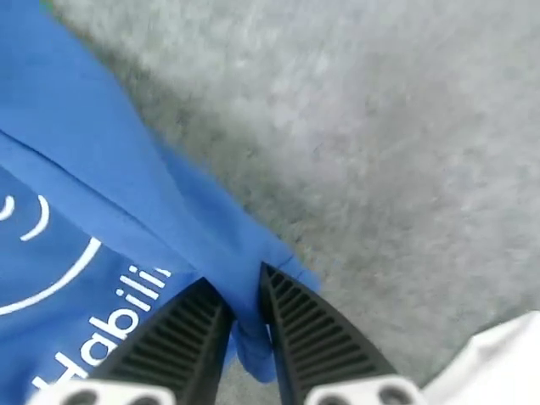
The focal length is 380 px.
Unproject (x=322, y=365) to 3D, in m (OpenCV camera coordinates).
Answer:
(0.012, 0.037, 0.086)

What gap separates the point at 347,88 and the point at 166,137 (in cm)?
10.0

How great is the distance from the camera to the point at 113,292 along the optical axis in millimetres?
161

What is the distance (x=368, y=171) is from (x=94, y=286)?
14.7cm

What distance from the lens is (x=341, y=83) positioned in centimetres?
20.9

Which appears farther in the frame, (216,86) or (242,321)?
(216,86)

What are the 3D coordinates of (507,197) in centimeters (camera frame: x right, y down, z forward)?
(14.8, -0.3, 23.7)

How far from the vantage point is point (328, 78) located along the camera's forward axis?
20.7 centimetres

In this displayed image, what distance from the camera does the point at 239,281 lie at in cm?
12.2

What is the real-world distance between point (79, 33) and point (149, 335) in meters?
0.15

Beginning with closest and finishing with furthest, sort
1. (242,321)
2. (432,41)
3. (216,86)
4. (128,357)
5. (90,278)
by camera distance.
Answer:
(128,357), (242,321), (90,278), (216,86), (432,41)

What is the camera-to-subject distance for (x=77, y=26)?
0.574ft

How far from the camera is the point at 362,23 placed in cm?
21.2

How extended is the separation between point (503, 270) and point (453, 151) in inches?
3.18

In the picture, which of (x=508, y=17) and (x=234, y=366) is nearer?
(x=234, y=366)

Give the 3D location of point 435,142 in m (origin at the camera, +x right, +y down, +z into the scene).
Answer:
(0.098, -0.035, 0.224)

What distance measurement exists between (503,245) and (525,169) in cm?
5.1

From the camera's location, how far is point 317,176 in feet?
0.67

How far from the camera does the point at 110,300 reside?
0.16 m

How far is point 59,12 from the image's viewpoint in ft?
0.57

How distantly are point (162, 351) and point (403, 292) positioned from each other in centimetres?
16.4

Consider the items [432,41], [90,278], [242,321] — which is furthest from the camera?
[432,41]

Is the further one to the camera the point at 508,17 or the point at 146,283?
the point at 508,17
